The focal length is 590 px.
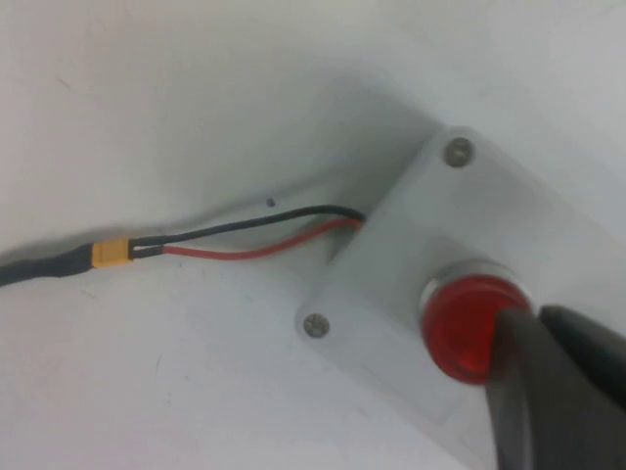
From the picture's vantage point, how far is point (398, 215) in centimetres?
15.6

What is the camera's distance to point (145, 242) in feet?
0.79

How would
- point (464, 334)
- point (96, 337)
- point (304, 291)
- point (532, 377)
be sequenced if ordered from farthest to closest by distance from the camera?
point (96, 337) > point (304, 291) > point (464, 334) > point (532, 377)

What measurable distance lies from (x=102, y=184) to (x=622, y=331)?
19.3 cm

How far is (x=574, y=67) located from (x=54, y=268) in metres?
0.21

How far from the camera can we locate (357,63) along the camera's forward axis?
21.8cm

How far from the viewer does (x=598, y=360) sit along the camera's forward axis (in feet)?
0.28

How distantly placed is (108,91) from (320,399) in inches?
5.95

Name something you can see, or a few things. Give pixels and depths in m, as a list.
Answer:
- box (390,255): 0.158 m
- unlit red button (469,329): 0.142 m

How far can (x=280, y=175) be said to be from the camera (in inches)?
9.05

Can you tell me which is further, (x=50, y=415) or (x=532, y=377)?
(x=50, y=415)

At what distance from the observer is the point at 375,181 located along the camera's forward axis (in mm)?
224

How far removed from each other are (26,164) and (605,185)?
22.5cm

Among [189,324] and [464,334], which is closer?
[464,334]

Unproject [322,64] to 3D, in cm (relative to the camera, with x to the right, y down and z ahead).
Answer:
(0.6, -6.6, 22.1)

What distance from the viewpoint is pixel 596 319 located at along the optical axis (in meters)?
0.15

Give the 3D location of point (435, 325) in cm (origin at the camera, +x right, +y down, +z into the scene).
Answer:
(3.2, 2.0, 14.4)

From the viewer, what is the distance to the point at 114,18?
23.2 centimetres
